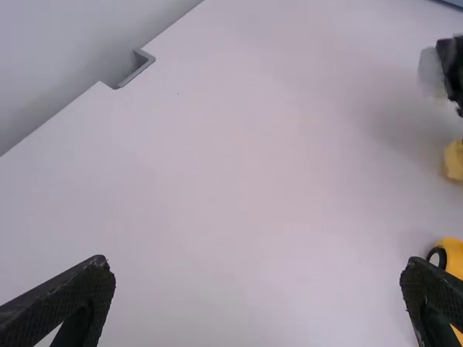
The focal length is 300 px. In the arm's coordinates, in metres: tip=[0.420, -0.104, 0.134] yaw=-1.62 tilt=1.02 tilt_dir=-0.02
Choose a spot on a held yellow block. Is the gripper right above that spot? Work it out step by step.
Held yellow block: at (461, 159)
Where the gripper would land: (265, 321)
Gap right in the image: about 0.187 m
Gap up in the image: about 0.130 m
Image right, in the arm's axes = (cos(yaw), sin(yaw)) = (cos(-1.62), sin(-1.62)) = (-0.049, -0.999)
Image up, in the arm's axes = (-sin(yaw), cos(yaw)) = (0.999, -0.049)
Move = gap right * image right + gap up * image up = 0.187 * (-0.049, -0.999) + 0.130 * (0.999, -0.049) = (0.121, -0.193) m
Goal = tip + move = (0.420, -0.104) + (0.121, -0.193) = (0.541, -0.297) m
Distance to move = sqrt(0.121^2 + (-0.193)^2) = 0.228 m
Lined up (within 0.02 m)? 0.228 >= 0.02, so no
